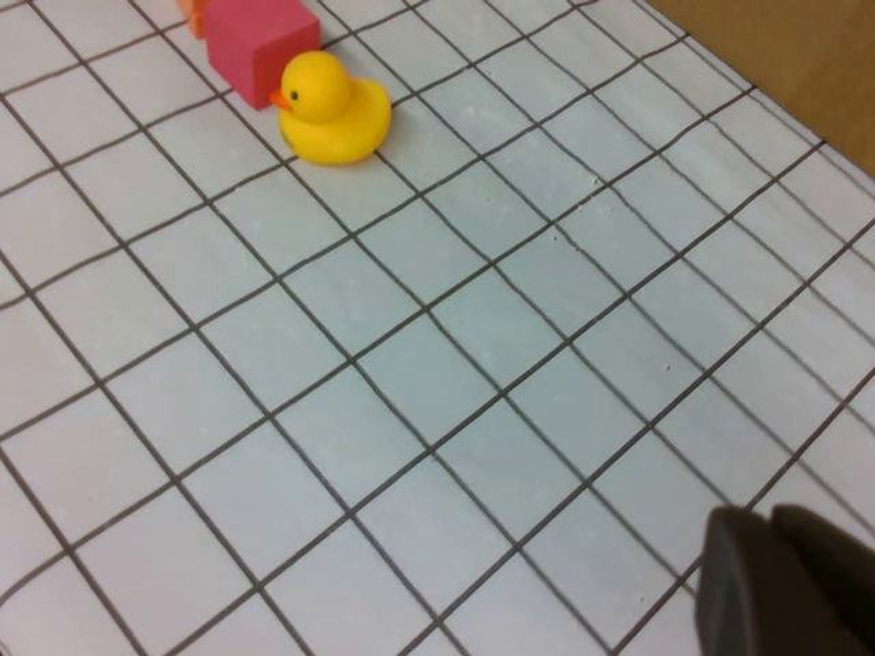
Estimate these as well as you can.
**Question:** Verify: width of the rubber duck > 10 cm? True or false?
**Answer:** False.

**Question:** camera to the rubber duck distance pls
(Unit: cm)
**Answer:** 35.8

